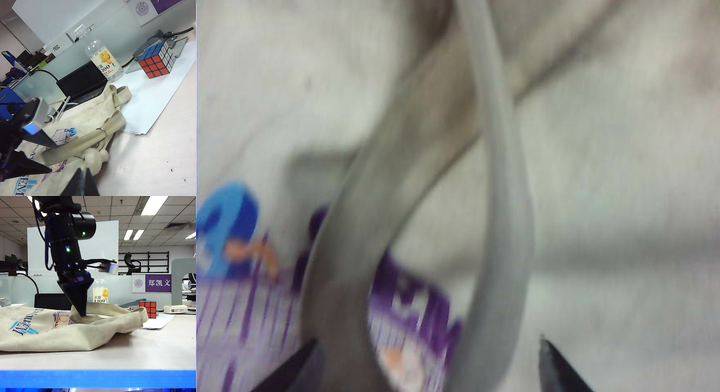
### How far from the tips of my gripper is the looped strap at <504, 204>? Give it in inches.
around 2.4 inches

